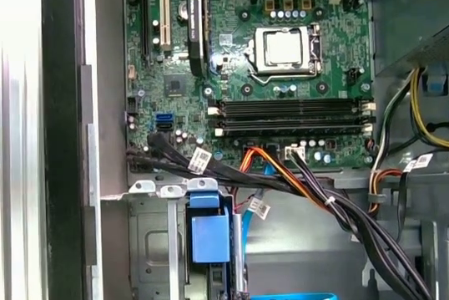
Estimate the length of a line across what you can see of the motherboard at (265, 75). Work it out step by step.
True span: about 24.3 cm
Edges: (127, 75), (371, 75)
Span in pixels = 371 - 127 = 244 px
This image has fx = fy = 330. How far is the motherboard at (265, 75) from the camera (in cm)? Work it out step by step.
Depth = focal length * true span / span in pixels = 330 * 24.3 / 244 = 32.9 cm
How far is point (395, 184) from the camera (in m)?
0.286
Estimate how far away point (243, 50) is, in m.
0.328
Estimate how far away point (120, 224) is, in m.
0.307
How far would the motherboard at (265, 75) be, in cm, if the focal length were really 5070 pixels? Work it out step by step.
Depth = focal length * true span / span in pixels = 5070 * 24.3 / 244 = 504.9 cm
